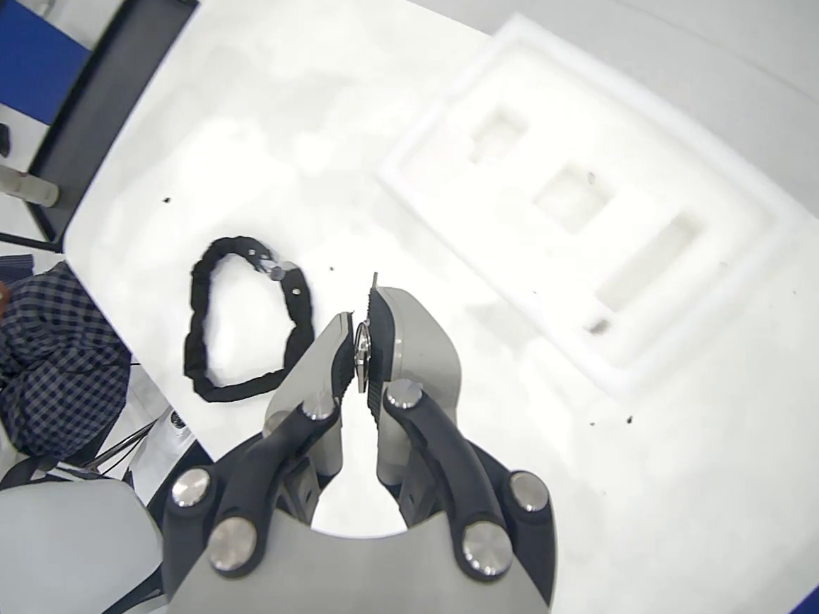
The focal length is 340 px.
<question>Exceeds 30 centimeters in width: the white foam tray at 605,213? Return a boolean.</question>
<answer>False</answer>
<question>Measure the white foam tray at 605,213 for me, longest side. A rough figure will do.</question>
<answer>31 centimeters</answer>
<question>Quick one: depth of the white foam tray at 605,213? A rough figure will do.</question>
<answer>28 centimeters</answer>
